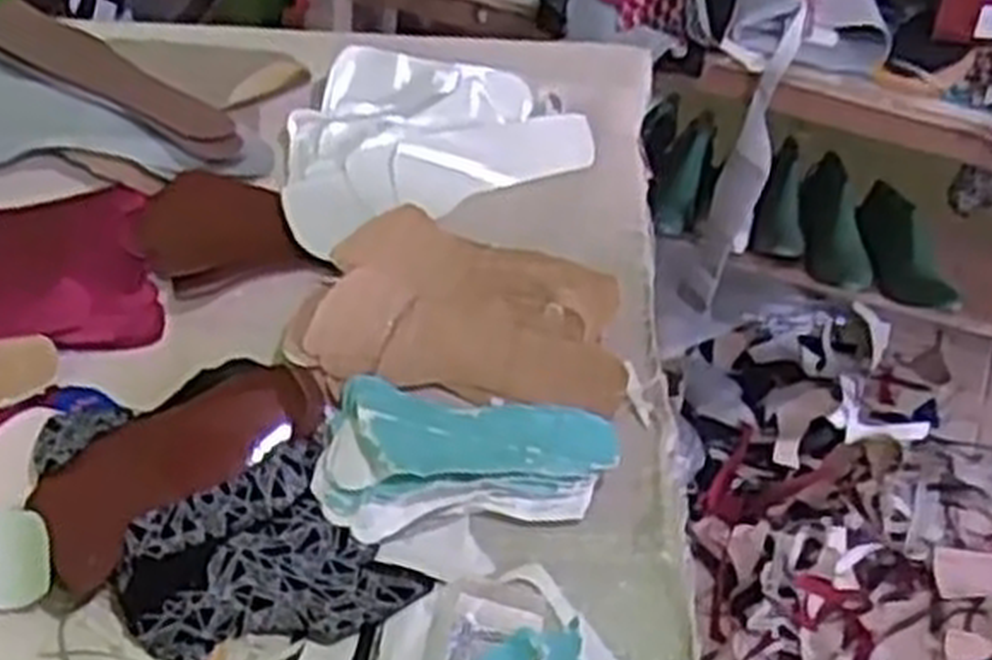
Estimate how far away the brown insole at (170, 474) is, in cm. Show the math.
Opposite edges: (50, 566), (311, 372)
Actual size ≈ 20.3 cm
Size in the image = √((311 - 50)² + (566 - 372)²) = 325 px
Focal length ≈ 1240 px
Depth = focal length · actual size / size in the image = 1240 · 20.3 / 325 = 77.5 cm
